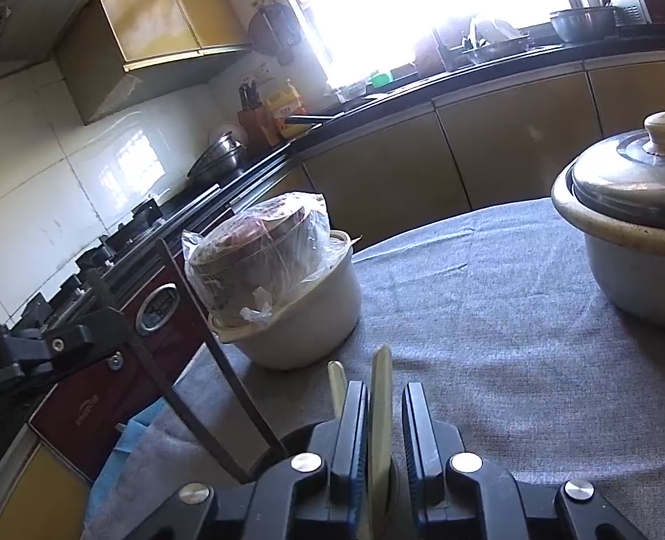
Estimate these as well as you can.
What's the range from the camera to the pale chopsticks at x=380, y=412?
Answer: 11.1cm.
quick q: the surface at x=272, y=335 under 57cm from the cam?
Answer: Yep.
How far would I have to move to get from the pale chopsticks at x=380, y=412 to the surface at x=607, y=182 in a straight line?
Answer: 22.3cm.
